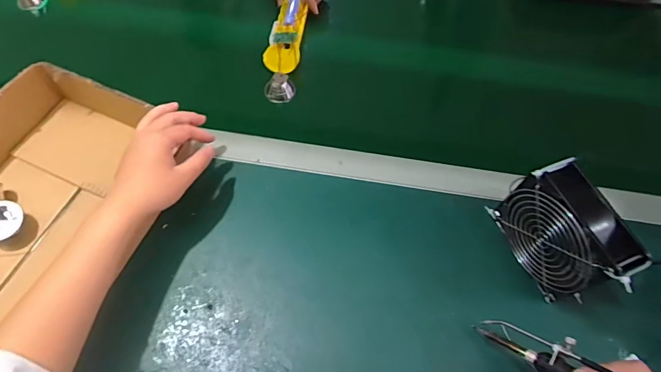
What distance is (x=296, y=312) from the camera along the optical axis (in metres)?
0.45

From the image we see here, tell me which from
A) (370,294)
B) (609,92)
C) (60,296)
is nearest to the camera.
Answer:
(60,296)

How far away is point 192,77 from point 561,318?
3.763 feet

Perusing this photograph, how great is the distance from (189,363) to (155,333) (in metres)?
0.05

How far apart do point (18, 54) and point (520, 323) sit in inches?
54.38

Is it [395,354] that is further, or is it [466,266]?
[466,266]

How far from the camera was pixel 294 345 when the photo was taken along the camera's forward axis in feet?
1.41

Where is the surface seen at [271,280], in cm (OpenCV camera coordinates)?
(-6.7, 10.8, 46.1)

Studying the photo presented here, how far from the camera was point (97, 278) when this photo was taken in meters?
0.37

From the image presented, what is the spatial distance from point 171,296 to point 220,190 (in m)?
0.14

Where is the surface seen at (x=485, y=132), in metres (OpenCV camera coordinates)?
(0.327, -0.113, 0.859)

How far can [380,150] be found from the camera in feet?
3.61

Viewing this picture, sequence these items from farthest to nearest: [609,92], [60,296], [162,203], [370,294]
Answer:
1. [609,92]
2. [370,294]
3. [162,203]
4. [60,296]

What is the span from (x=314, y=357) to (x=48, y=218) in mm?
347

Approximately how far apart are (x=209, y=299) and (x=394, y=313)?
20.4 cm

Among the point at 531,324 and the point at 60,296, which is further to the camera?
the point at 531,324

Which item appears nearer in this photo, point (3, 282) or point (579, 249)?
point (579, 249)

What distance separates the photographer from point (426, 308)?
0.45 meters

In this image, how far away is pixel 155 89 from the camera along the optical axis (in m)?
1.25

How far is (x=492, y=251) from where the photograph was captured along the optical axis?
0.48m

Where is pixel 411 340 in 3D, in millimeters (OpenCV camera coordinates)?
(87, 165, 435)

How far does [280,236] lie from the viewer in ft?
1.59

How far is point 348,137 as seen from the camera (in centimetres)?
114.6
